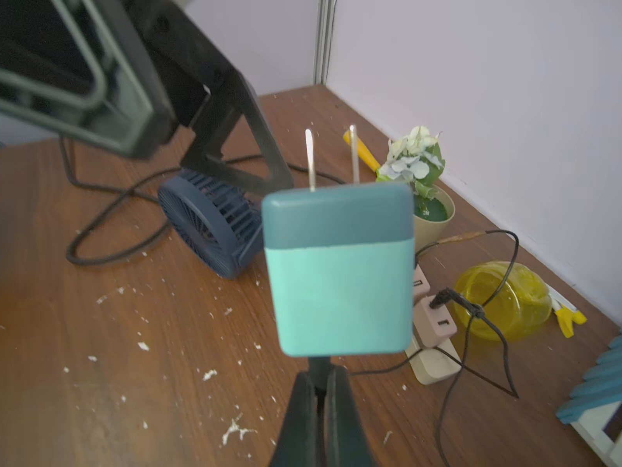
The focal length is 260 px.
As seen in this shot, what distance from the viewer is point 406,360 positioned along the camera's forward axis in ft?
0.995

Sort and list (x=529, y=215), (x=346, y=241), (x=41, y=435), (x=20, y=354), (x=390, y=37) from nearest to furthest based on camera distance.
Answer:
(x=346, y=241), (x=41, y=435), (x=20, y=354), (x=529, y=215), (x=390, y=37)

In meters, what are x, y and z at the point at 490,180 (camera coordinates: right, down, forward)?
(0.337, -0.092, 0.497)

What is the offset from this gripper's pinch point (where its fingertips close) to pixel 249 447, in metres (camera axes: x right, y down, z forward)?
(-0.059, 0.142, 0.156)

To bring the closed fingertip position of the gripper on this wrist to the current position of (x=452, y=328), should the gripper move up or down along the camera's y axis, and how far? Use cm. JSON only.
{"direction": "down", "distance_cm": 3.7}

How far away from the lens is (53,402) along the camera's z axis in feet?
0.859

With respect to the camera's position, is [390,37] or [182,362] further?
[390,37]

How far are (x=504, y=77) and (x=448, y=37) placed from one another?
123 millimetres

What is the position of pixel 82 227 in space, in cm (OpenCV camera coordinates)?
(-34.9, -0.9, 39.4)

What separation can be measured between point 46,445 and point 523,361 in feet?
1.702

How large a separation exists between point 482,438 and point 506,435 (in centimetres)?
2.8

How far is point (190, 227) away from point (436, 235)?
0.338 m

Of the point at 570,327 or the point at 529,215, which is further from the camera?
the point at 529,215

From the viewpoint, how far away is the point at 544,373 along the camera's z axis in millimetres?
316

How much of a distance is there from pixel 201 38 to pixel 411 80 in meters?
0.539

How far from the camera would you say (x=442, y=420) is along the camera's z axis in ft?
0.901

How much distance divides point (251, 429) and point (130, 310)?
202 mm

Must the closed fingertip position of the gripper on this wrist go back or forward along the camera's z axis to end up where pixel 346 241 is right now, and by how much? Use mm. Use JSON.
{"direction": "back", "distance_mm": 32}

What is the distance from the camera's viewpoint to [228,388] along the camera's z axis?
282 mm

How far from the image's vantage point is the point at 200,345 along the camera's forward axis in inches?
12.07

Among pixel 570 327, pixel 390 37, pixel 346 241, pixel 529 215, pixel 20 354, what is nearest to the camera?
pixel 346 241

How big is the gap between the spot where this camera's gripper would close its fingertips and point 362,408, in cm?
22.7

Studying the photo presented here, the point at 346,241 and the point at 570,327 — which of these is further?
the point at 570,327

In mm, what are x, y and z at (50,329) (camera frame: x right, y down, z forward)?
(-307, 106, 303)

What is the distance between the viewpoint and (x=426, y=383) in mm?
291

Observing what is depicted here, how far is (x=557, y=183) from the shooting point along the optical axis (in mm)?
415

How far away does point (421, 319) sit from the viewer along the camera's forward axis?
27.7 cm
